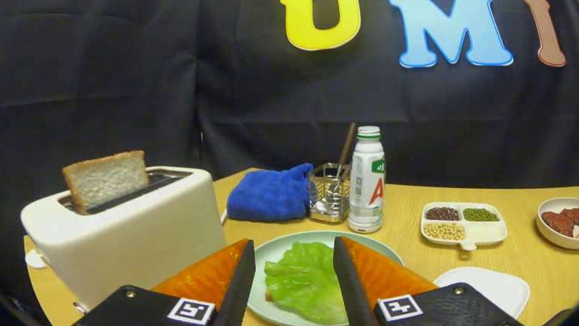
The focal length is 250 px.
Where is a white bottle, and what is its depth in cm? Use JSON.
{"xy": [366, 180], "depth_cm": 37.9}
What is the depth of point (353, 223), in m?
0.404
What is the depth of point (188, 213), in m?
0.225
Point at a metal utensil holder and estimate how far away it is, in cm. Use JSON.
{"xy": [330, 192], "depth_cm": 45.0}
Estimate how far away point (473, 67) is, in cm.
53.6
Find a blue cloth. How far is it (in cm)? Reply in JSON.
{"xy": [270, 193], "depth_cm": 47.7}
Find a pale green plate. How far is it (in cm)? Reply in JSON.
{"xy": [288, 318], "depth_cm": 19.3}
